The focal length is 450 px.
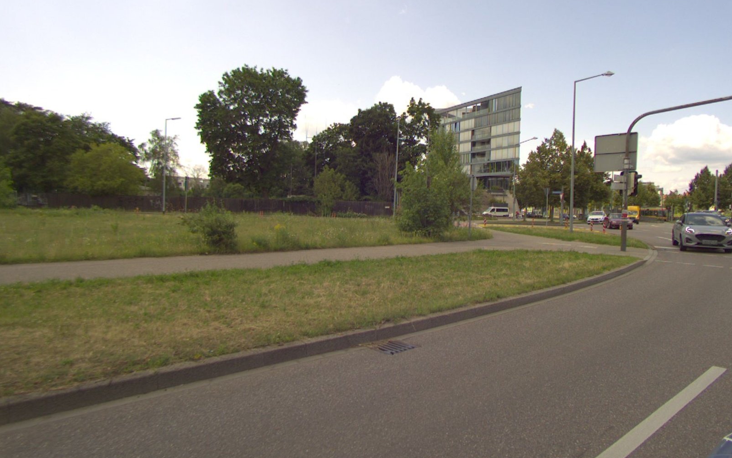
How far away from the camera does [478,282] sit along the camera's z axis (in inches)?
341

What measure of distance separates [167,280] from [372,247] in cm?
781

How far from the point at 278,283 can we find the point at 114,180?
56.7m

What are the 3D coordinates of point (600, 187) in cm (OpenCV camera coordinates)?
(3572, -613, 6831)

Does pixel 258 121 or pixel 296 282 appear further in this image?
pixel 258 121

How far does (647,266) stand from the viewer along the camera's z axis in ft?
43.1

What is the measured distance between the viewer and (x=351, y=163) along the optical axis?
6455 cm

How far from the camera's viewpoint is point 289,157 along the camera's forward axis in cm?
6770

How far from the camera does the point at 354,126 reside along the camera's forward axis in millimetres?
61713

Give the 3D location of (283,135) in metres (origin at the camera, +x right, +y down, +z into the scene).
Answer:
(-11.54, -12.69, 63.82)

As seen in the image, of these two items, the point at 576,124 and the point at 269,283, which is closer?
the point at 269,283

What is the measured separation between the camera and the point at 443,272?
32.8 ft

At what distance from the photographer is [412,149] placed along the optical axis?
57.6 meters

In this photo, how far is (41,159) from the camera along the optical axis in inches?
2293

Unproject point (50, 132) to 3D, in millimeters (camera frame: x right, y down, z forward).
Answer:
(-39870, -11803, 57635)

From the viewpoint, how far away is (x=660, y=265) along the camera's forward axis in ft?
43.4

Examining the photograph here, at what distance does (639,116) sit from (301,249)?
46.3 feet

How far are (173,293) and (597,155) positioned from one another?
18197mm

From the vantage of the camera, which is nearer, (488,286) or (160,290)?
(160,290)

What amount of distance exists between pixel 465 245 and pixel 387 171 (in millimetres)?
41212

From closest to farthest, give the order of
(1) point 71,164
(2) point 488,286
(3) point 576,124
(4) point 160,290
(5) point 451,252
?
(4) point 160,290 < (2) point 488,286 < (5) point 451,252 < (3) point 576,124 < (1) point 71,164

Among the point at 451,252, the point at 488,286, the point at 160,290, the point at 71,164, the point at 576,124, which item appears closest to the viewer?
the point at 160,290

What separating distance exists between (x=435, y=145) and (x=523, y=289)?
21387 millimetres
